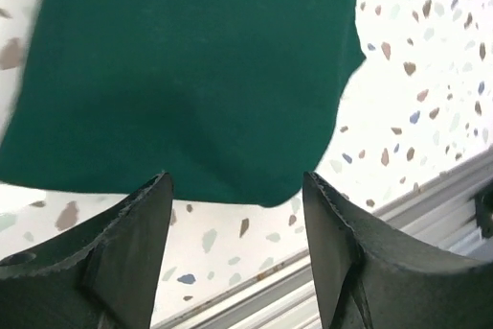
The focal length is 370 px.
Q: Does the thin metal strip located at (438, 212) appear on the left or right relative to the tool tip?
a: right
b: left
A: a: right
Q: How far in the gripper's pointing direction does the thin metal strip located at (438, 212) lie beyond the fingertips?
a: 29.7 cm
b: 64.9 cm
c: 13.6 cm
d: 141.7 cm
A: c: 13.6 cm
